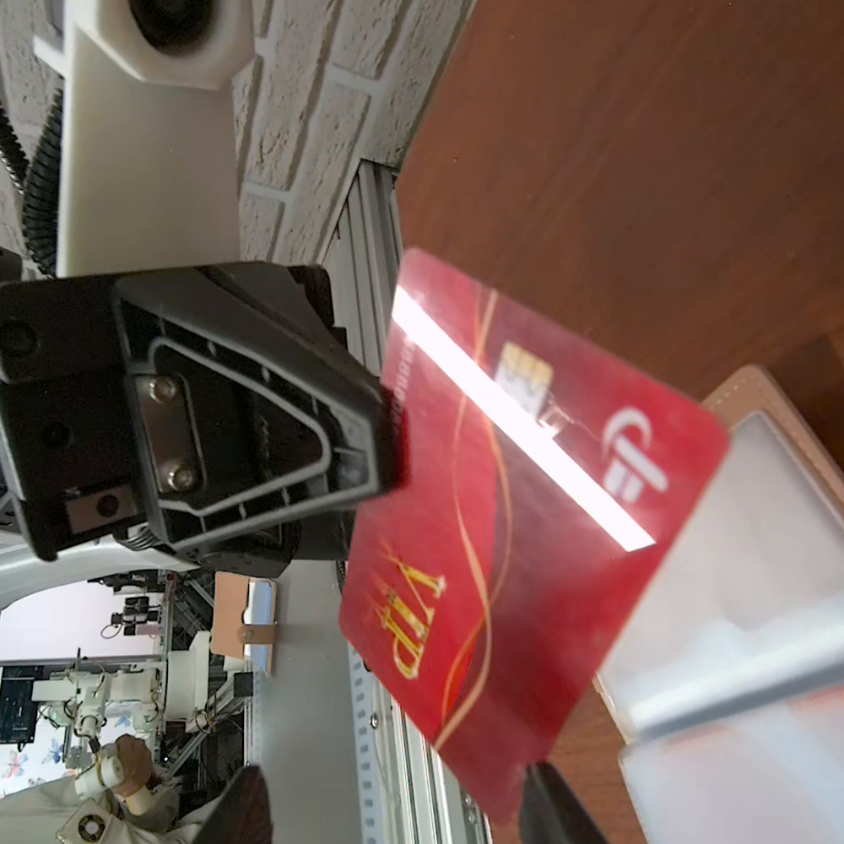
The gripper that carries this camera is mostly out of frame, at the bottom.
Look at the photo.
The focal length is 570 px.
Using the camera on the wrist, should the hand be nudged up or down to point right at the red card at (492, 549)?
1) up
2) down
1
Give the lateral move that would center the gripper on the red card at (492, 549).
1.6 centimetres to the right
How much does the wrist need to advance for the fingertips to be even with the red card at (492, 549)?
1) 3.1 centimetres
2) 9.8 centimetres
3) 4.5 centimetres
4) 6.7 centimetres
1
